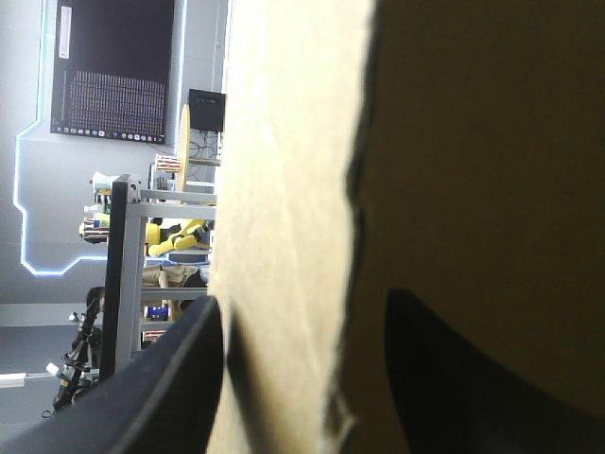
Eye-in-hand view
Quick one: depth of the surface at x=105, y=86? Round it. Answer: 506 cm, roughly.
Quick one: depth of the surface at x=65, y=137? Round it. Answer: 509 cm, roughly.
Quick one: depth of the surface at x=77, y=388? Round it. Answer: 182 cm, roughly.
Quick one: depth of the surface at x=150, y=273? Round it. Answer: 331 cm, roughly.
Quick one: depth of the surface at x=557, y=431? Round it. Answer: 6 cm, roughly.
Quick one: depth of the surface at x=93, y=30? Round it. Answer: 496 cm, roughly.
